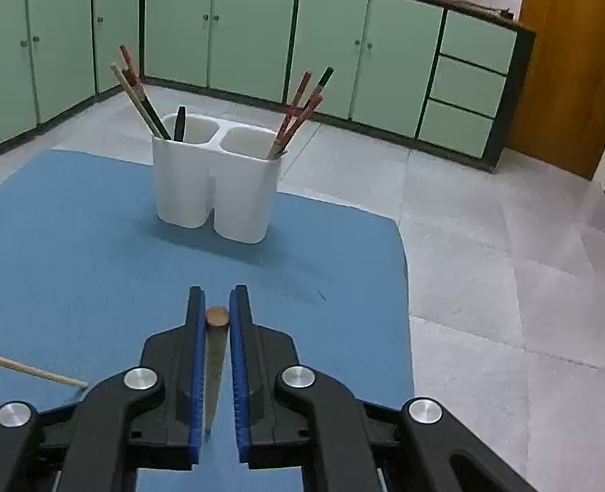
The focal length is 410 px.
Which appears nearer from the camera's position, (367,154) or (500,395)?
(500,395)

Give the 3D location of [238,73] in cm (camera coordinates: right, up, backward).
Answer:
(-33.2, 94.5, -210.5)

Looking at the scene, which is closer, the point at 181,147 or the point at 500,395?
the point at 181,147

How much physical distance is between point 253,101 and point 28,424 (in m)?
2.30

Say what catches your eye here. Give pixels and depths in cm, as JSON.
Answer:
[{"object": "plain wooden chopstick", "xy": [217, 318], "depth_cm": 12.2}]

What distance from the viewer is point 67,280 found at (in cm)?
39.1

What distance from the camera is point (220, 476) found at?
28.0cm

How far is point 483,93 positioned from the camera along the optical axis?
1804mm

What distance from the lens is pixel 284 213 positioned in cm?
56.1

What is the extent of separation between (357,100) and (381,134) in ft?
0.72

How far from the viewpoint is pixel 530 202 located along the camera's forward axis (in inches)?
74.02

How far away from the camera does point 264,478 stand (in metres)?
0.29

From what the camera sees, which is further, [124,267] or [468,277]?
[468,277]

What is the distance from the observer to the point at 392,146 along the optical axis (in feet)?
6.76

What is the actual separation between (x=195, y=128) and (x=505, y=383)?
1048 mm

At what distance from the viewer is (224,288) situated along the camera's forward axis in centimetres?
43.5

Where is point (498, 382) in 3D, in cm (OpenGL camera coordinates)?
(56.4, -38.9, -101.8)

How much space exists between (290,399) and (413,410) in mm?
25
